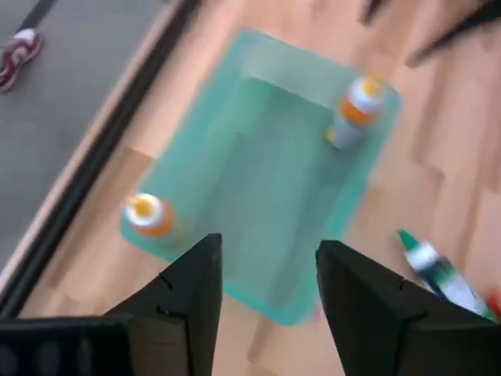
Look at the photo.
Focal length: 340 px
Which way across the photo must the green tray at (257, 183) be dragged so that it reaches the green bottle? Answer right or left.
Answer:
right
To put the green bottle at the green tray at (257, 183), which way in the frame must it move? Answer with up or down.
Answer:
up
